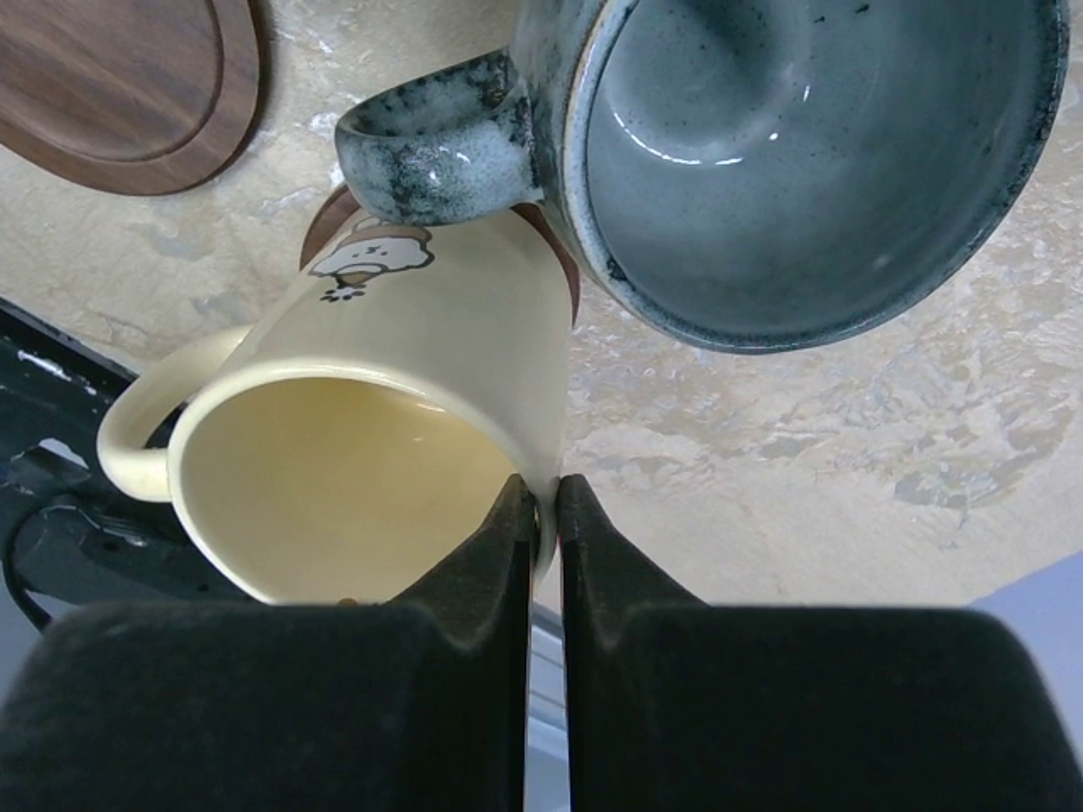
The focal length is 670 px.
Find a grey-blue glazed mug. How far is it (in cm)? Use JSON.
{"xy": [769, 173], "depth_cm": 18.0}
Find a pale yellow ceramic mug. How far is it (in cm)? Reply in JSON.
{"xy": [351, 435], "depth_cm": 18.2}
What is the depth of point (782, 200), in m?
0.17
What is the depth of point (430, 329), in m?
0.13
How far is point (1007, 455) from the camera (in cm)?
28.4
